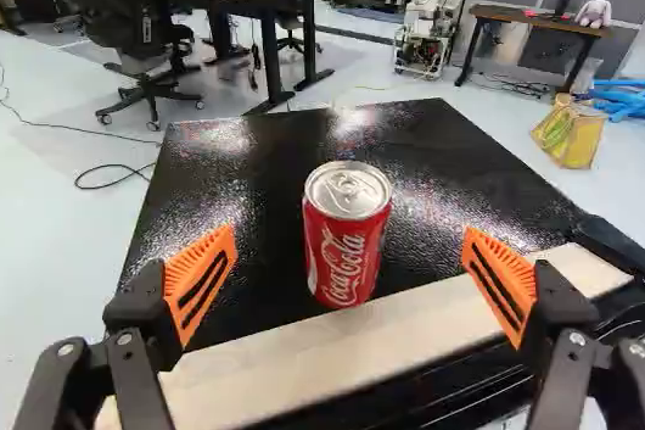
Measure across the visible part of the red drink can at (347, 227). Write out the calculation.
True size ≈ 11.3 cm
Edge pixels: (347, 161), (347, 306)
Size in pixels = 306 - 161 = 145 px
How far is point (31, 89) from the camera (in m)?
2.21
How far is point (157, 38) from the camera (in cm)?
164.8
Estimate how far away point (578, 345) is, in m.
0.10
